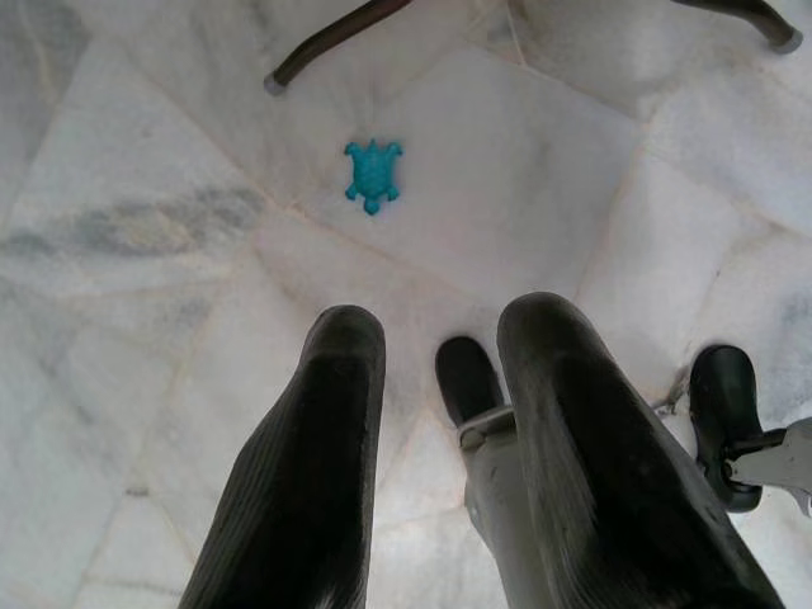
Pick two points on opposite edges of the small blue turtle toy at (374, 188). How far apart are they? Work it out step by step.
True size ≈ 9.2 cm
Edges: (374, 140), (374, 215)
Size in pixels = 215 − 140 = 75 px
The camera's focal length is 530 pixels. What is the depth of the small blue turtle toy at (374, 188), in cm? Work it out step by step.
Depth = focal length × true size / size in pixels = 530 × 9.2 / 75 = 65.0 cm
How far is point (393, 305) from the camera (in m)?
0.654
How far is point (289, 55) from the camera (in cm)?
61.0
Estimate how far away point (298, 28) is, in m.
0.665
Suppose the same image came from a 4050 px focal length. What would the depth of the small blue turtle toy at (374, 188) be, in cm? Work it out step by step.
Depth = focal length × true size / size in pixels = 4050 × 9.2 / 75 = 496.8 cm
